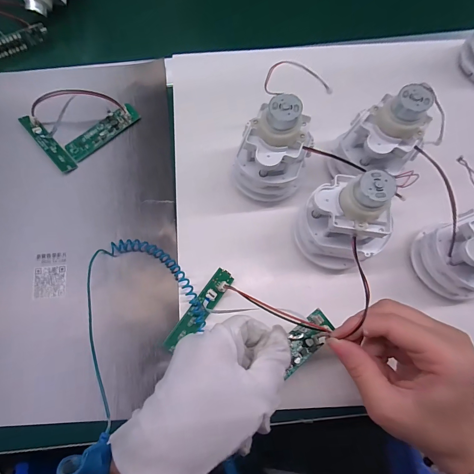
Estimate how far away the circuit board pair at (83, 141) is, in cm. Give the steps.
Edge pixels: (52, 161), (127, 103)
Real span ≈ 9.7 cm
Span in the image = √((127 − 52)² + (161 − 103)²) = 95 px
Focal length ≈ 290 px
Distance from the camera = focal length × real span / span in the image = 290 × 9.7 / 95 = 29.6 cm
